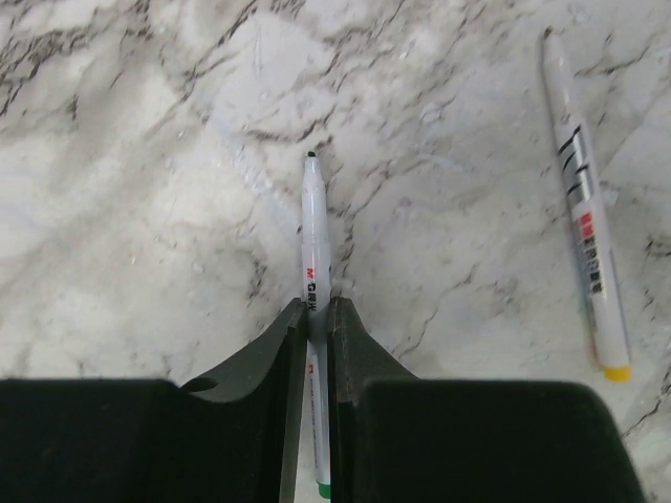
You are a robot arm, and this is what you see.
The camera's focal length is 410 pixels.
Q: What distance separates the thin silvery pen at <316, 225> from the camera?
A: 144mm
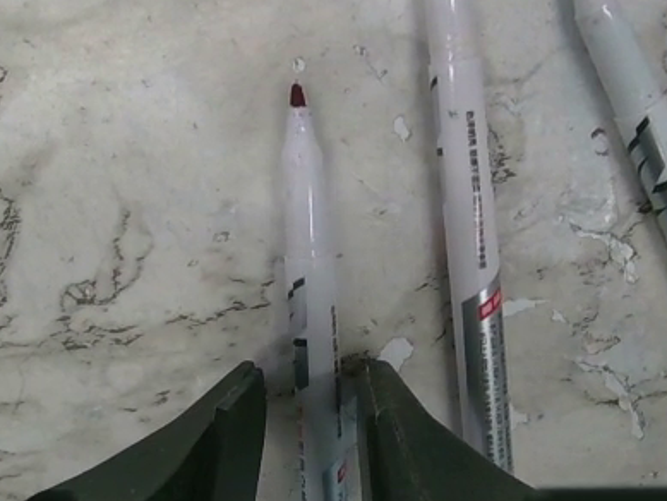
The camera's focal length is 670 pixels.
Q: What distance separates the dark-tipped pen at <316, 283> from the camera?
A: 141mm
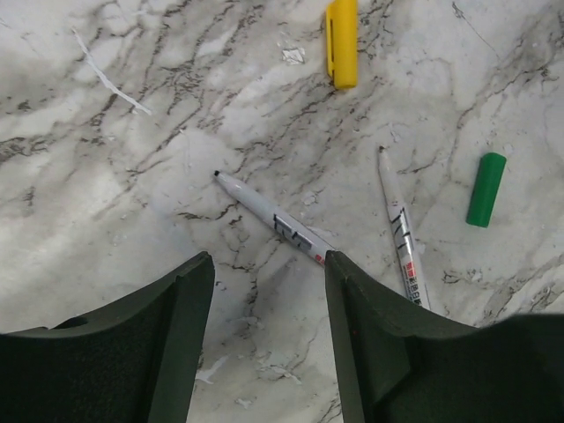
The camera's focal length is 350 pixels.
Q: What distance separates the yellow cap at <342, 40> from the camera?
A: 161mm
